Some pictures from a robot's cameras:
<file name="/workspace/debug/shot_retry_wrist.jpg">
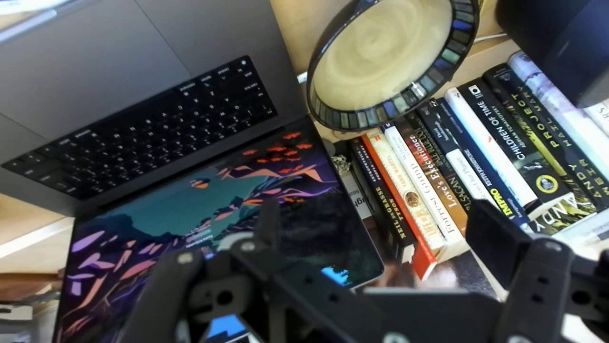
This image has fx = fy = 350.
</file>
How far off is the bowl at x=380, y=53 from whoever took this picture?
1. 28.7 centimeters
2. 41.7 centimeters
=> 2
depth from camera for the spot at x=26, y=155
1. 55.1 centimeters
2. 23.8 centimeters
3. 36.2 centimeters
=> 3
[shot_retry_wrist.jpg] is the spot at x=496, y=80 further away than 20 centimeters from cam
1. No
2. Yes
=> 2
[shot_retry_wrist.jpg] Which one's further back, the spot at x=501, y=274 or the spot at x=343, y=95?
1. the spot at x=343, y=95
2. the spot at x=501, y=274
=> 1
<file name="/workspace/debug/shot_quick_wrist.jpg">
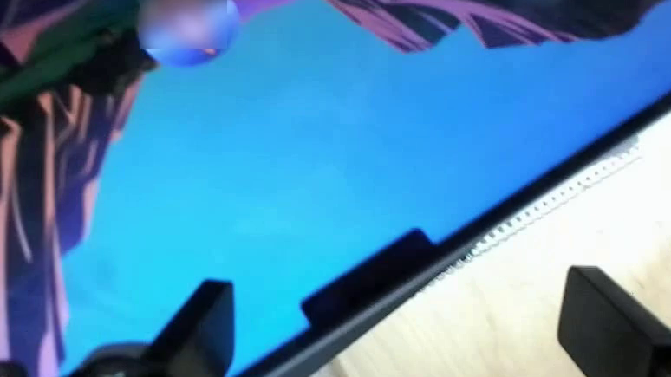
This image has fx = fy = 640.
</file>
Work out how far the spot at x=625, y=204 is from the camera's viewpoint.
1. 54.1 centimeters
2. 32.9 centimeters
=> 1
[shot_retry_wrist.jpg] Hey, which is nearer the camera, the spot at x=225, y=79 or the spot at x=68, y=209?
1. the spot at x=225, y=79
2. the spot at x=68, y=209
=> 1
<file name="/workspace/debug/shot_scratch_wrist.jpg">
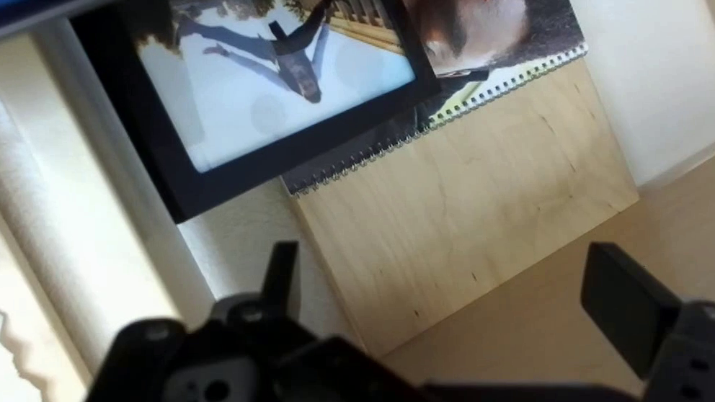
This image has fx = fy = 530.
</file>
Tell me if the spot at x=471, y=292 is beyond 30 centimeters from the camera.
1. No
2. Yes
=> 2
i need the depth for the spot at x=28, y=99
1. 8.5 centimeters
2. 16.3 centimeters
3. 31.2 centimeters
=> 2
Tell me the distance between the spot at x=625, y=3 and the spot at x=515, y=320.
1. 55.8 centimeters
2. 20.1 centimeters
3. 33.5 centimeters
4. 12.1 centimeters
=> 3
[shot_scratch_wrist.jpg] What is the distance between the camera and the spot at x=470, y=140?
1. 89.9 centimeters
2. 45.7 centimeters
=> 2
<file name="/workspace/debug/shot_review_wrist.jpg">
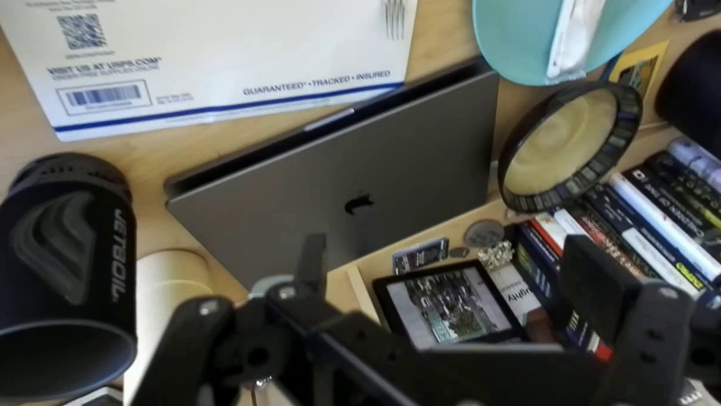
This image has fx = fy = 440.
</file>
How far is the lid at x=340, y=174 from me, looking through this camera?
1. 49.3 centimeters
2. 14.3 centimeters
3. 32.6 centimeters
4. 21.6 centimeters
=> 1
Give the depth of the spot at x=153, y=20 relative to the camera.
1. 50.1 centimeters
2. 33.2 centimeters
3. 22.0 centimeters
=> 2
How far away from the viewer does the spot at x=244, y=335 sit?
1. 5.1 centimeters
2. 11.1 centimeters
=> 2
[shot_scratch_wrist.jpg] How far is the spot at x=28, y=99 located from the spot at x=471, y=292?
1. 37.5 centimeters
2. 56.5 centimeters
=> 1
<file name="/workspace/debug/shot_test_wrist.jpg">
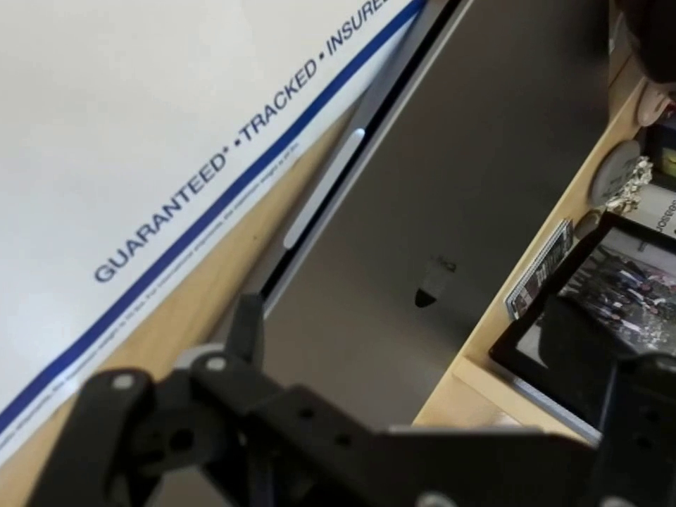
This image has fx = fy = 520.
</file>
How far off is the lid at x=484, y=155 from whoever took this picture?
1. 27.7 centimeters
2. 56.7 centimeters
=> 1
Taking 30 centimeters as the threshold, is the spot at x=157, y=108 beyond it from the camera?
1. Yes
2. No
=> 2
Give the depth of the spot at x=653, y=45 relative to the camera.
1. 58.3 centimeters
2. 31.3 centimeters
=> 2
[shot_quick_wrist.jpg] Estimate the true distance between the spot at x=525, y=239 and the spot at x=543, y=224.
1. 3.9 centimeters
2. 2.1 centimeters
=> 2
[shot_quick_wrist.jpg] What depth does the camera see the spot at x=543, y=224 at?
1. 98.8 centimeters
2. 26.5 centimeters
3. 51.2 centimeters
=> 3
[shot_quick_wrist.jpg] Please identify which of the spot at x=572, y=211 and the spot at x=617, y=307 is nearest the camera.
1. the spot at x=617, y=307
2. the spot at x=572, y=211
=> 1
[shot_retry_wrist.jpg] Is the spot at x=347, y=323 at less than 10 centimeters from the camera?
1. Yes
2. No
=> 1
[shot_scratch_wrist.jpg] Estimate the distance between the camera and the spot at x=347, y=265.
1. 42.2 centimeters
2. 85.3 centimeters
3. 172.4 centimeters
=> 1
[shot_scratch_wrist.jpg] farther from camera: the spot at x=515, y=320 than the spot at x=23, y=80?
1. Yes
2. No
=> 1
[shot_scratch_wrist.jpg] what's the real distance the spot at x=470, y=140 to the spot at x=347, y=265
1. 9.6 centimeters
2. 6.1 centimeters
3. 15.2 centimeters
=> 3
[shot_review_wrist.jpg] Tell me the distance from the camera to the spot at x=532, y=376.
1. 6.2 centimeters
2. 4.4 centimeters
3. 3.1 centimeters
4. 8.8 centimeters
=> 4
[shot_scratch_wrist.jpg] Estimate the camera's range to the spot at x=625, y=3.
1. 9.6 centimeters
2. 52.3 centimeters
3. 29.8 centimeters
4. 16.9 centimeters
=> 2
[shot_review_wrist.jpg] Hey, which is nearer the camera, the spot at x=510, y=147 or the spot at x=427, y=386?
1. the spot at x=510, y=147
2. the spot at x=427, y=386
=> 2
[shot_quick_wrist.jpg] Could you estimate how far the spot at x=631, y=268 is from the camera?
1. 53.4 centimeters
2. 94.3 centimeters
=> 1
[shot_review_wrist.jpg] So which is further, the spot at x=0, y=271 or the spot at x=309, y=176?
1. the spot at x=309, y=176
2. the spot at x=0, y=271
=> 1
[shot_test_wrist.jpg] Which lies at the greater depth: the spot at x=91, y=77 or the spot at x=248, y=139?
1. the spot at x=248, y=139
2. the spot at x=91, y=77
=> 1
